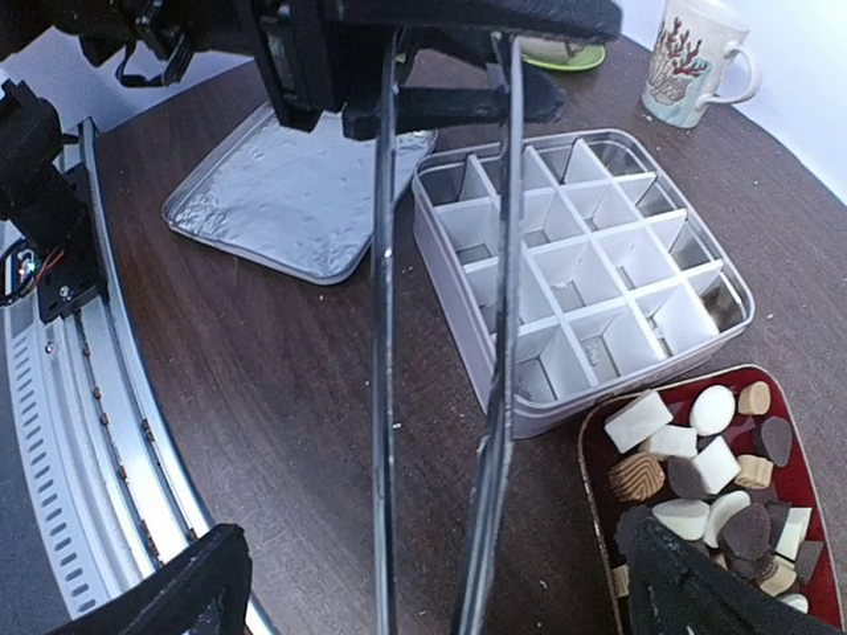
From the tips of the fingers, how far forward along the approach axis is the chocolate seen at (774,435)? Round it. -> 11 cm.
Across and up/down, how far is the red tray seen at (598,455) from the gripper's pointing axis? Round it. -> Right: 10 cm / down: 9 cm.
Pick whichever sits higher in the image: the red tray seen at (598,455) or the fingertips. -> The red tray seen at (598,455).
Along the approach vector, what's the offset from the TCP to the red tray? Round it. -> 13 cm.
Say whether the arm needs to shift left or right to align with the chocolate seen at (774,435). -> Right.
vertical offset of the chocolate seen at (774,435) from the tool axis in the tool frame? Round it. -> Down: 8 cm.
